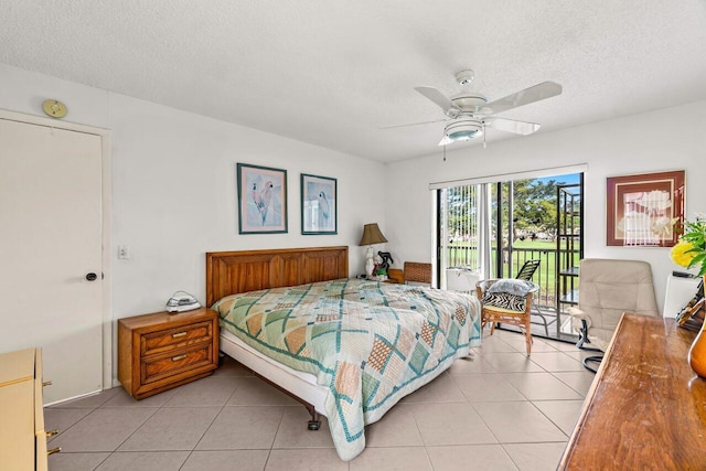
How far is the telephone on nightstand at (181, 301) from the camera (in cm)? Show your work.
Endpoints: (165, 307), (200, 304)
Actual size ≈ 33.4 cm
Apparent size = √((200 − 165)² + (307 − 304)²) = 35 px
Focal length ≈ 310 px
Distance = focal length × actual size ÷ apparent size = 310 × 33.4 ÷ 35 = 295.8 cm
